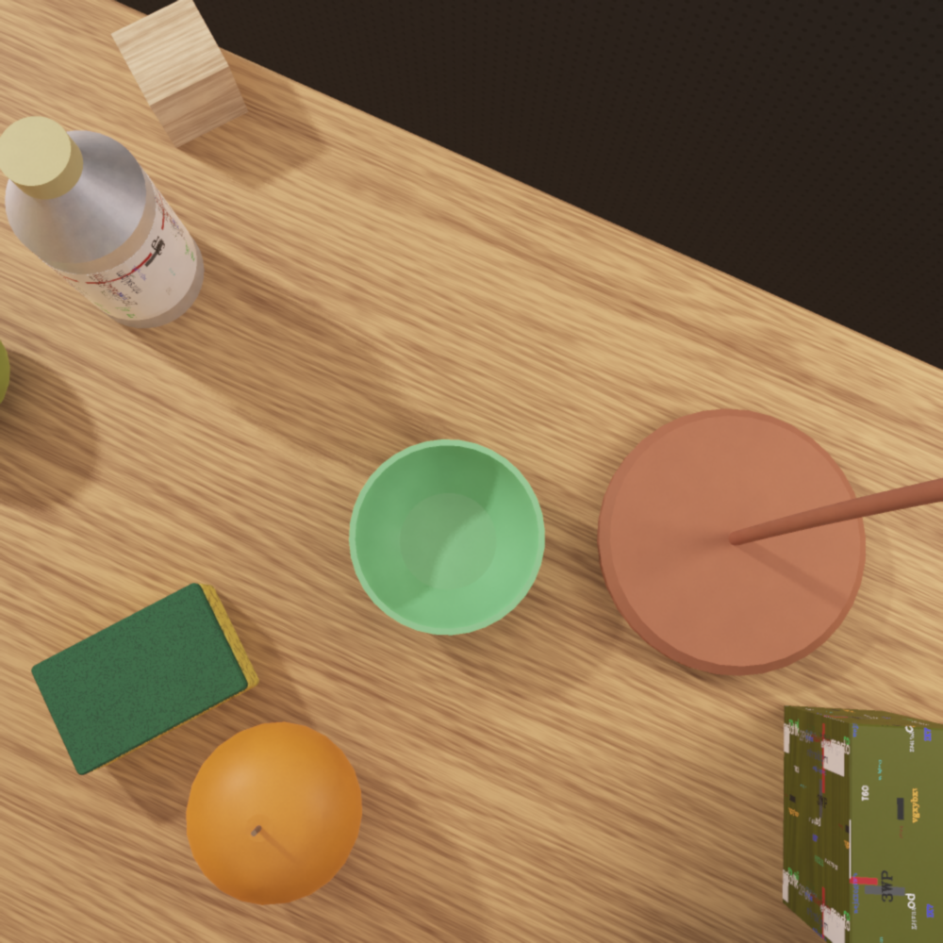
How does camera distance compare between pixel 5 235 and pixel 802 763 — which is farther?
pixel 5 235

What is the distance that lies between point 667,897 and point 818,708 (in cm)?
12.1

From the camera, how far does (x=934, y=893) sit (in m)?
0.40

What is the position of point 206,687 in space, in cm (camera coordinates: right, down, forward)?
(-12.8, 10.5, 46.7)

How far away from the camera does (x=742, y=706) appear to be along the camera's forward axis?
1.637 ft

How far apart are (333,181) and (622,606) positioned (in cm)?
28.2

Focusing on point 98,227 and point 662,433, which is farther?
point 662,433

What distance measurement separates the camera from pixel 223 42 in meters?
1.29

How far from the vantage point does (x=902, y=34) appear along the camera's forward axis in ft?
2.46

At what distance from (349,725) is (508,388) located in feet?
0.64

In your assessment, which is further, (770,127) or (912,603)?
(770,127)

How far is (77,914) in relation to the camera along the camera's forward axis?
0.48 m

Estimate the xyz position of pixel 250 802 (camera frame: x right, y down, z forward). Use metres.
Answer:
(-0.096, 0.144, 0.420)

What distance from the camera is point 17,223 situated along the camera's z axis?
1.394 feet

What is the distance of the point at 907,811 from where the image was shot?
0.41 metres

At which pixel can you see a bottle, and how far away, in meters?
(99, 222), 0.420 meters

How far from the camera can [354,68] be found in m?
1.20

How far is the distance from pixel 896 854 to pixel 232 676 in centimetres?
30.7

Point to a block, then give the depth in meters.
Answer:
(180, 72), 0.500 meters
